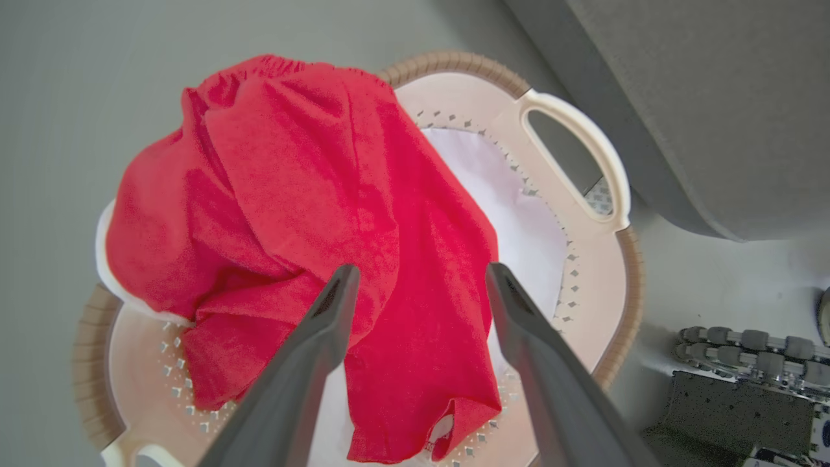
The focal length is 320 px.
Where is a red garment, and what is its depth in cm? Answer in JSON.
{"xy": [298, 183], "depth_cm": 14.2}
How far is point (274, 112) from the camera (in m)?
0.134
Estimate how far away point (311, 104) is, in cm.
13.6
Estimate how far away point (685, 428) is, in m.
0.360
